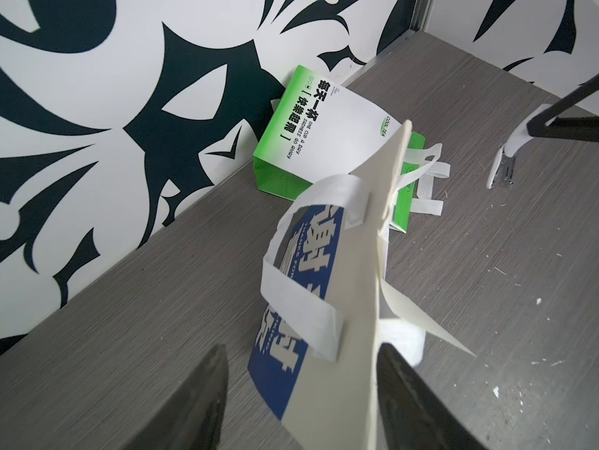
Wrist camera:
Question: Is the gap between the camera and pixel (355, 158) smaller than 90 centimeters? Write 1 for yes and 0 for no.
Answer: 1

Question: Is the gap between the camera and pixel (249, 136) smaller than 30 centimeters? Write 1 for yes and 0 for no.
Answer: 0

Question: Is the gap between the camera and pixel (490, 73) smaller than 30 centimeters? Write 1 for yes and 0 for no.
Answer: 0

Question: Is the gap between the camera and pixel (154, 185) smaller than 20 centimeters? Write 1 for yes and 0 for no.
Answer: 0

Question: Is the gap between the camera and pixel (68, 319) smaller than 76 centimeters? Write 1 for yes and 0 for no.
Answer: 1

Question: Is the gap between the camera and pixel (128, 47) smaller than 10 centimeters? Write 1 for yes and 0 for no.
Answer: 0

